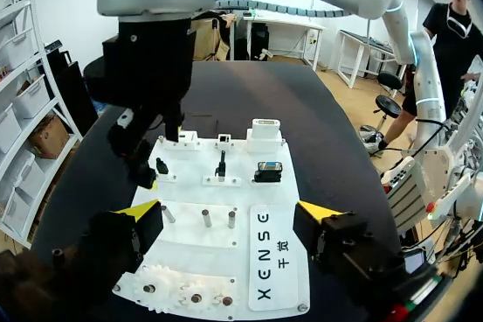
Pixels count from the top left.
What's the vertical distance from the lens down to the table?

It's 24.6cm up.

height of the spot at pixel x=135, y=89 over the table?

It's 18.6cm up.

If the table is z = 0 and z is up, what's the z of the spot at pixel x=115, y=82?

Its height is 19.4cm.

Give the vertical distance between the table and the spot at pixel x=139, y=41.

Its height is 22.5cm.

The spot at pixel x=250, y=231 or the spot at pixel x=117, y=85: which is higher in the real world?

It's the spot at pixel x=117, y=85.

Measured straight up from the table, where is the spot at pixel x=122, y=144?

Its height is 14.8cm.

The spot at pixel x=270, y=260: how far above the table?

It's 0.0cm up.

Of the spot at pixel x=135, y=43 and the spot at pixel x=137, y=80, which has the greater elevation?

The spot at pixel x=135, y=43 is higher.

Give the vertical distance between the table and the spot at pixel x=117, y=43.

Its height is 22.7cm.

